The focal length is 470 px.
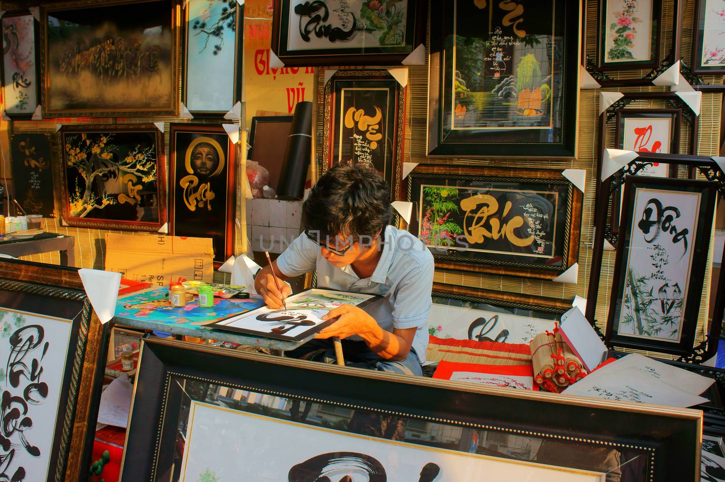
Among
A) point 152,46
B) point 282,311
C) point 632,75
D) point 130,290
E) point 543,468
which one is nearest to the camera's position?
point 543,468

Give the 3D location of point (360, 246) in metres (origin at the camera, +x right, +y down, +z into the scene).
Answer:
(-0.01, 0.02, 1.77)

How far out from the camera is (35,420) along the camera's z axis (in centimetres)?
120

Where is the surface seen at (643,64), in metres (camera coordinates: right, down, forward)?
(1.66, -1.04, 2.80)

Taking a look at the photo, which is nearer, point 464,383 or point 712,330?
point 464,383

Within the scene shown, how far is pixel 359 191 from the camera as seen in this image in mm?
1684

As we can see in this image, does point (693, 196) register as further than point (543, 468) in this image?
Yes

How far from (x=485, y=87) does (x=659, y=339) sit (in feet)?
5.95

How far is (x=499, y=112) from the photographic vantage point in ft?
9.97

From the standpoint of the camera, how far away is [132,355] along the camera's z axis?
222 centimetres

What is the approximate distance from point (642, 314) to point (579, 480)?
1.52m

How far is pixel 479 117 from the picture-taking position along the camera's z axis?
3092 millimetres

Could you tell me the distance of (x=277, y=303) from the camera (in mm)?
1789

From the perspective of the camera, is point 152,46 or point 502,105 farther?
point 152,46

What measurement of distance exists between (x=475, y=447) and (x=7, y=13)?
5734 millimetres

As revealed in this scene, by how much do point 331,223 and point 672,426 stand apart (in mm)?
1150

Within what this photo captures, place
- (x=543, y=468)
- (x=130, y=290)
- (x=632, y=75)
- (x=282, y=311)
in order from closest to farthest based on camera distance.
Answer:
(x=543, y=468) → (x=282, y=311) → (x=130, y=290) → (x=632, y=75)

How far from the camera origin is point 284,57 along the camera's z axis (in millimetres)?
3369

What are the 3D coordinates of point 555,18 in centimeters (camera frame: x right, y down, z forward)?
(117, -135, 287)

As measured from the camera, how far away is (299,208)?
401 centimetres

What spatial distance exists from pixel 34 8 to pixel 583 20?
473cm

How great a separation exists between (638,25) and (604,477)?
290cm

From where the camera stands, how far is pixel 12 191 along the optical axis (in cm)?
476
